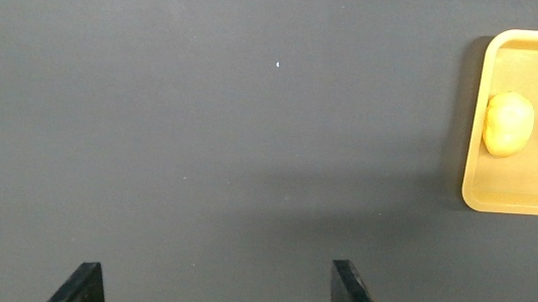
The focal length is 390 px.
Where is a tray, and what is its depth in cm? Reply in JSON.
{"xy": [479, 185], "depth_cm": 59.4}
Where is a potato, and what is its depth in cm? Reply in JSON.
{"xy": [508, 124], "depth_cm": 52.9}
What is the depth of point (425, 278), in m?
0.63
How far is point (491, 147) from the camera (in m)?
0.55
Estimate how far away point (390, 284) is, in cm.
63.1
